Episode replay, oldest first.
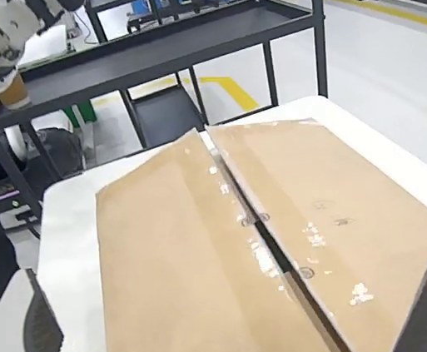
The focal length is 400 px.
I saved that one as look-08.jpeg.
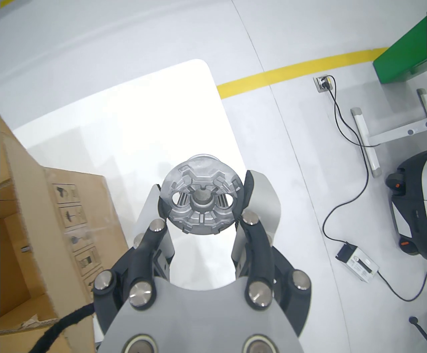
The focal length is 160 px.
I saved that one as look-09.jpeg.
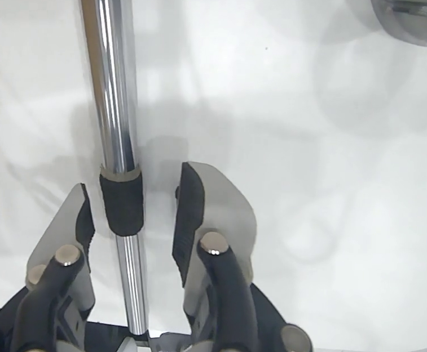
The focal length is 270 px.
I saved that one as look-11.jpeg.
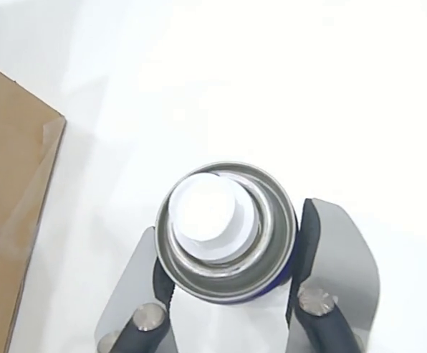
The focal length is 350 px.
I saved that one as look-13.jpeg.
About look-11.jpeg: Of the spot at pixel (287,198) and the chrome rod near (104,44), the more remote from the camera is the spot at pixel (287,198).
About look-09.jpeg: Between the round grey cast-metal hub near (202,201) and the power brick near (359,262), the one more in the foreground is the round grey cast-metal hub.
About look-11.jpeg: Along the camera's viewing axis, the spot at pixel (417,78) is 111 millimeters out.
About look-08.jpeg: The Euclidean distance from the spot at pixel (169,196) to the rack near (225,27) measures 711 millimeters.
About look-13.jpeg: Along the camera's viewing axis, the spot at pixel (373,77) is 213 millimeters out.
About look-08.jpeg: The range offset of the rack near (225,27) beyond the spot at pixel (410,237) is 704 millimeters.
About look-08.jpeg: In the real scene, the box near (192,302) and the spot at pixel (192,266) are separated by 27 millimeters, point to point.
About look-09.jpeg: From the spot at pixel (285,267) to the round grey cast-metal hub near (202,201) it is 62 millimeters.
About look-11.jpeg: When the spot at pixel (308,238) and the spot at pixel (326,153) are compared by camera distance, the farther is the spot at pixel (308,238).
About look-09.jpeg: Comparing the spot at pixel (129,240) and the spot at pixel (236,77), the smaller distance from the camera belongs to the spot at pixel (129,240).
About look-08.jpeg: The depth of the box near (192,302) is 233 millimeters.
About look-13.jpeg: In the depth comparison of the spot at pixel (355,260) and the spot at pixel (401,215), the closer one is the spot at pixel (355,260).
